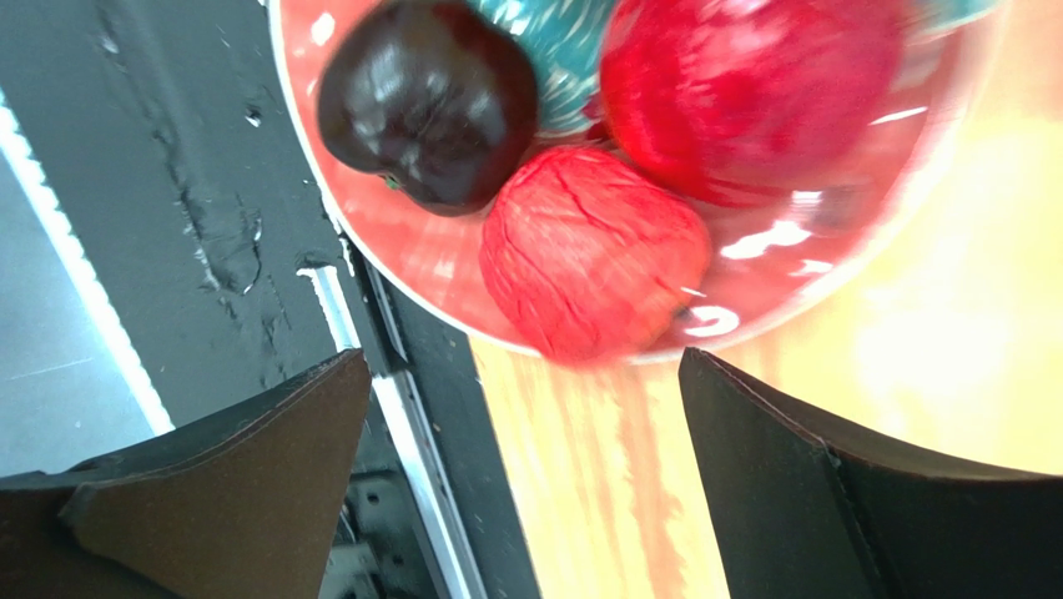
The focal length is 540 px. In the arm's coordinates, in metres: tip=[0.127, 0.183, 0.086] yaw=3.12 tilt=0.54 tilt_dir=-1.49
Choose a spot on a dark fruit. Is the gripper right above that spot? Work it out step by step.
Dark fruit: at (428, 100)
Going straight down, the gripper lands at: (525, 339)
Error right in the image ≈ -0.025 m
Error up in the image ≈ 0.067 m
Image right, in the arm's axes = (cos(yaw), sin(yaw)) = (cos(3.12), sin(3.12)) = (-1.000, 0.022)
Image up, in the arm's axes = (-sin(yaw), cos(yaw)) = (-0.022, -1.000)
Move = error right · image right + error up · image up = -0.025 · (-1.000, 0.022) + 0.067 · (-0.022, -1.000) = (0.024, -0.068) m
New position = tip + move = (0.127, 0.183) + (0.024, -0.068) = (0.151, 0.115) m
Length of the move = √(0.024² + (-0.068)²) = 0.072 m
Lined up (within 0.02 m)? 0.072 ≥ 0.02, so no
